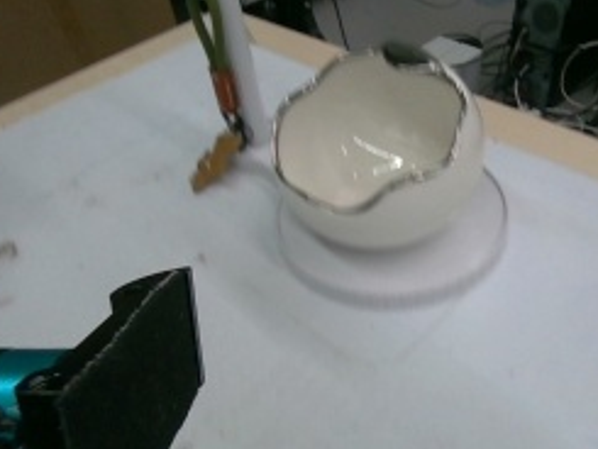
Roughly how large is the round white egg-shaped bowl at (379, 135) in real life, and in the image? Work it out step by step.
Actual span ≈ 12.9 cm
Edges: (274, 148), (482, 148)
Span in the image = 482 - 274 = 208 px
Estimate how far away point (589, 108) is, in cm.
155.8
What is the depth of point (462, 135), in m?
0.29
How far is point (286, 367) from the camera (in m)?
0.31
